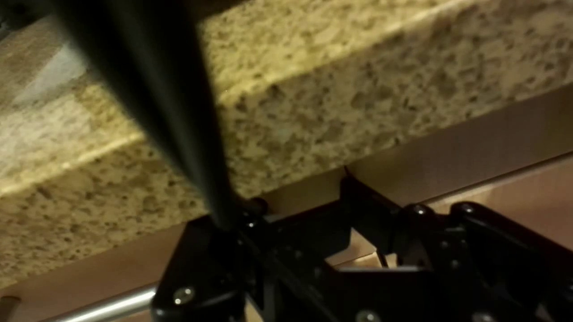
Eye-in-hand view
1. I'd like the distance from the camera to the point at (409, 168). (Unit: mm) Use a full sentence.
The point at (409, 168) sits 163 mm from the camera.
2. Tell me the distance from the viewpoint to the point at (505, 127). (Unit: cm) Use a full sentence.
The range from the camera to the point at (505, 127) is 15.0 cm.
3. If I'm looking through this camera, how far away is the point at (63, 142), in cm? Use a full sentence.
The point at (63, 142) lies at roughly 10.3 cm from the camera.
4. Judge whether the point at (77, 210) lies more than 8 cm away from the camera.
yes
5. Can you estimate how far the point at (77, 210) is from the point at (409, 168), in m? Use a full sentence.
The distance from the point at (409, 168) to the point at (77, 210) is 0.141 m.
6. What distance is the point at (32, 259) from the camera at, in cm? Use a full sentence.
The point at (32, 259) is at a depth of 11.9 cm.
